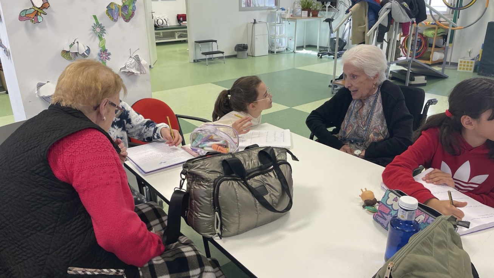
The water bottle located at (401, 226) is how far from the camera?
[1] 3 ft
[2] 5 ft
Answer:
2
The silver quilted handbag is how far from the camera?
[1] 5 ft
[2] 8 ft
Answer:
1
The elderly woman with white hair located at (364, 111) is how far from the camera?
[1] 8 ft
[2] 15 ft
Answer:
1
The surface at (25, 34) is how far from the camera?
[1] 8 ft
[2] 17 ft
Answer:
1
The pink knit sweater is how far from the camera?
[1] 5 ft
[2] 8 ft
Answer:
1
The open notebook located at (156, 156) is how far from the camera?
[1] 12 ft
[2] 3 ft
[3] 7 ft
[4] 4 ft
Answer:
3
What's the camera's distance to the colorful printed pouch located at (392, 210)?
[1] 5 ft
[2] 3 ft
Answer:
1
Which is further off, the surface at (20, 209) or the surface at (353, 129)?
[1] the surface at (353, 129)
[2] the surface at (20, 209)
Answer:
1
